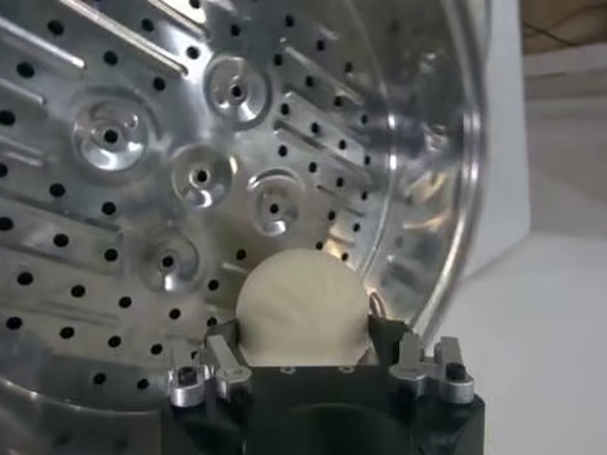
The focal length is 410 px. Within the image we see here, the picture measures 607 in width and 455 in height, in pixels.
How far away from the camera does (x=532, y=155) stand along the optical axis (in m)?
1.014

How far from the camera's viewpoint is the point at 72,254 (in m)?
0.196

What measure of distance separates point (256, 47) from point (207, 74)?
3.5cm

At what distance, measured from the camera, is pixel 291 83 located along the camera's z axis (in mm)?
248

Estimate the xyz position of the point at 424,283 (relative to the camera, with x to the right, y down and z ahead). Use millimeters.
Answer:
(78, 37, 267)

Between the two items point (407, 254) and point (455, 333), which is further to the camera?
point (455, 333)

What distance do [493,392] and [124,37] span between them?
0.468 metres

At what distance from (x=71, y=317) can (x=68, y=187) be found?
0.213 ft

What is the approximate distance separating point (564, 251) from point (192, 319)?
0.616m

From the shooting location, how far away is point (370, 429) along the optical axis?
129 millimetres

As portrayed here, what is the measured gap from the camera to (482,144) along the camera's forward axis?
24.3cm

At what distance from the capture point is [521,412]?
41.6 centimetres

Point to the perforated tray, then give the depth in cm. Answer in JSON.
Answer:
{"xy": [111, 161], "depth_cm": 20.0}

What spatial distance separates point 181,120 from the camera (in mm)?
216

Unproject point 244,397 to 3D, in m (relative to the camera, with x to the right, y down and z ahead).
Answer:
(-0.022, 0.061, 0.145)

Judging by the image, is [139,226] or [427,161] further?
[427,161]

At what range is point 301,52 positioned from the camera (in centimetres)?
24.7

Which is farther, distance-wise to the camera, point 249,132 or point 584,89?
point 584,89
